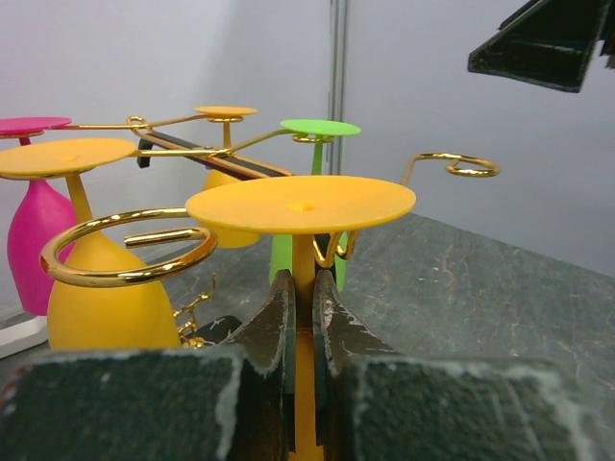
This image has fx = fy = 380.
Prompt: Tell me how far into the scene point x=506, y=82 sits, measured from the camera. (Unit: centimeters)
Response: 69.5 centimeters

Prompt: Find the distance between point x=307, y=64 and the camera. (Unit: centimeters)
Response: 83.8 centimeters

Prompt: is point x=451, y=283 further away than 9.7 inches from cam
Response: yes

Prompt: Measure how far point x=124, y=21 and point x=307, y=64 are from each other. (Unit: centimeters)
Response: 41.2 centimeters

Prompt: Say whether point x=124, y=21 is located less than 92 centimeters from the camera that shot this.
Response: yes

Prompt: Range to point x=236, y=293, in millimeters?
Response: 581 millimeters

